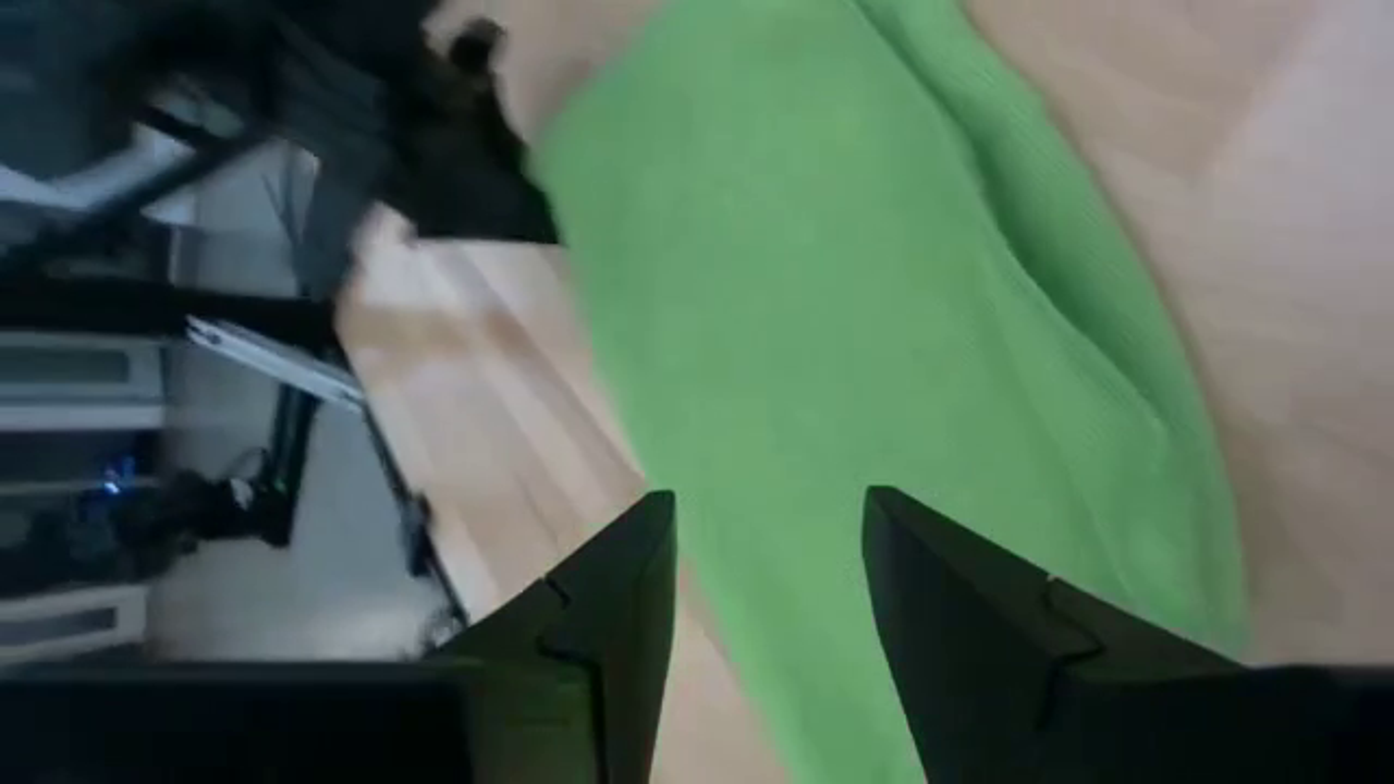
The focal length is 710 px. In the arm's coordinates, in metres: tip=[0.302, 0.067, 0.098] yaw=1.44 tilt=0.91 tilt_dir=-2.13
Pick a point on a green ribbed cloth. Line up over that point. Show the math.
Green ribbed cloth: at (878, 316)
Where the gripper would land: (1066, 465)
Gap right in the image ≈ -0.057 m
Gap up in the image ≈ 0.042 m
Image right, in the arm's axes = (cos(yaw), sin(yaw)) = (cos(1.44), sin(1.44)) = (0.130, 0.991)
Image up, in the arm's axes = (-sin(yaw), cos(yaw)) = (-0.991, 0.130)
Move = gap right · image right + gap up · image up = -0.057 · (0.130, 0.991) + 0.042 · (-0.991, 0.130) = (-0.049, -0.051) m
Goal = tip + move = (0.302, 0.067) + (-0.049, -0.051) = (0.253, 0.016) m
Length of the move = √((-0.049)² + (-0.051)²) = 0.071 m
Already lined up (within 0.02 m)? 0.071 ≥ 0.02, so no
